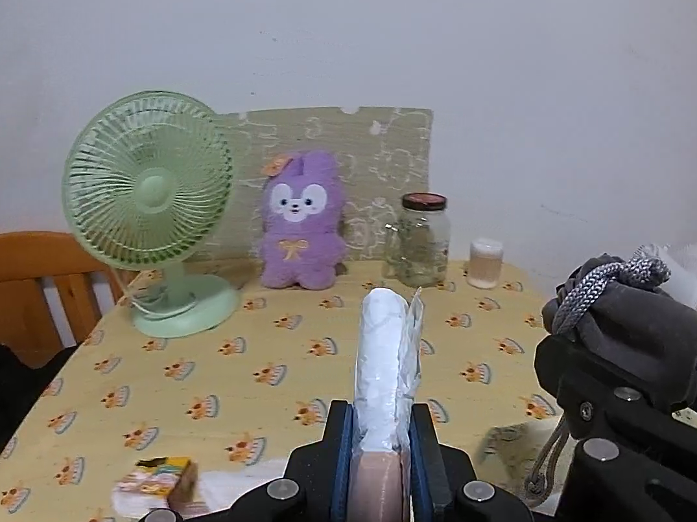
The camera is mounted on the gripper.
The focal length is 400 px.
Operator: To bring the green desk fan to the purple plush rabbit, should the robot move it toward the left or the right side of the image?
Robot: right
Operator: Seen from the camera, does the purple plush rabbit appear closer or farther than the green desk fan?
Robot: farther
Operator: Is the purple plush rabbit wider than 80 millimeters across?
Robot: yep
